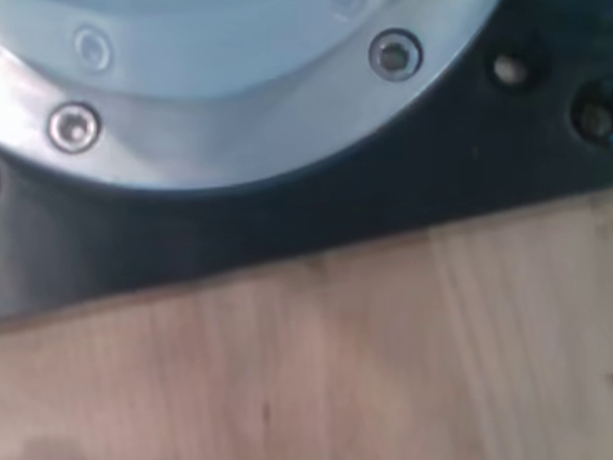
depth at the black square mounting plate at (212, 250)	17 centimeters
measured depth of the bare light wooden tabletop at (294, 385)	17 centimeters
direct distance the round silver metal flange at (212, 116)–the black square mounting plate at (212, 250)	3 centimeters
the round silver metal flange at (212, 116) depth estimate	15 centimeters
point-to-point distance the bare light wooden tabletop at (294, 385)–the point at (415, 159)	4 centimeters
